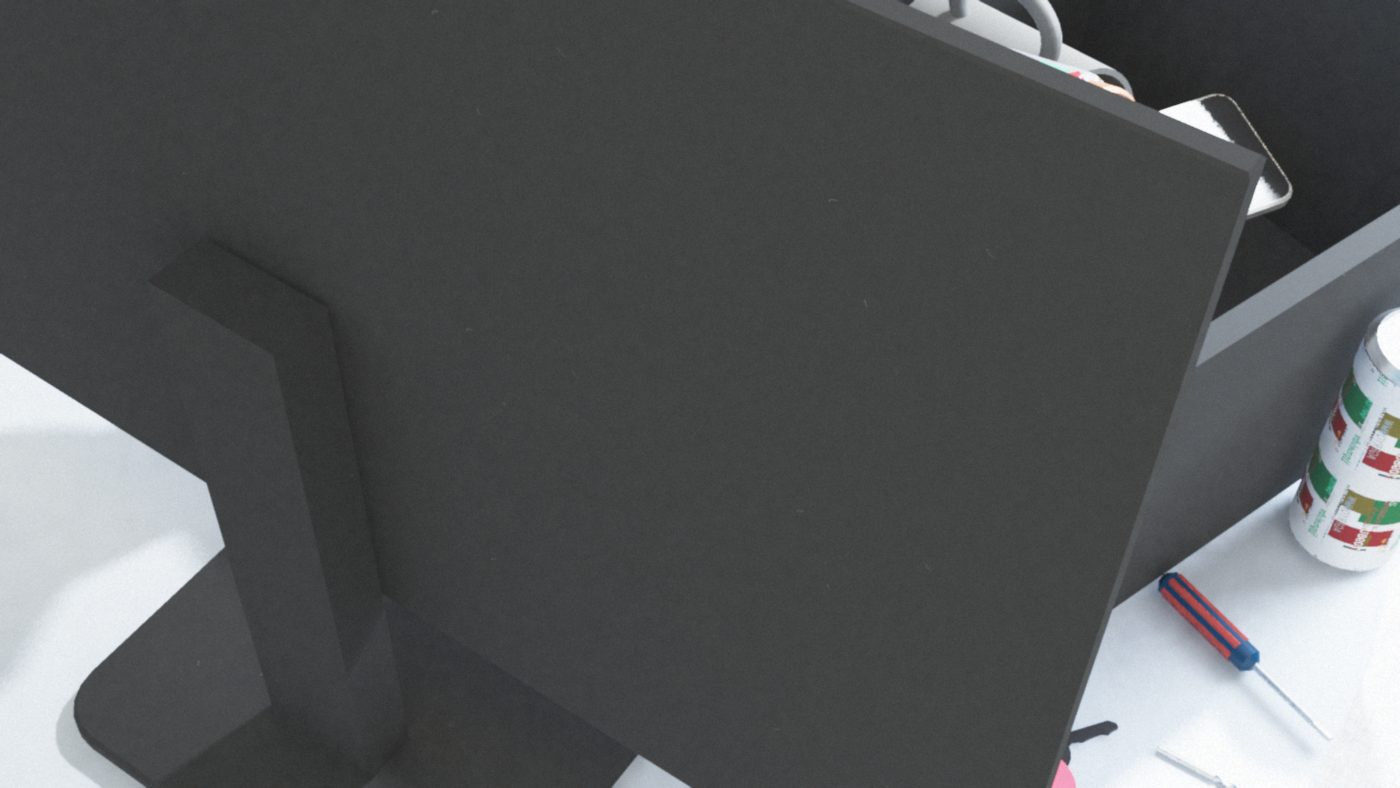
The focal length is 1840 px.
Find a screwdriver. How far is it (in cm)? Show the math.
Pixel: (1224, 636)
Opposite edges: (1162, 576), (1330, 740)
Span in the image = √((1330 − 1162)² + (740 − 576)²) = 235 px
Physical span ≈ 10.3 cm
Depth = focal length × physical span ÷ span in the image = 1840 × 10.3 ÷ 235 = 80.6 cm
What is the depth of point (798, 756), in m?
0.598
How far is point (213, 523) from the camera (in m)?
0.877
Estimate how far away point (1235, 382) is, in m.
0.766
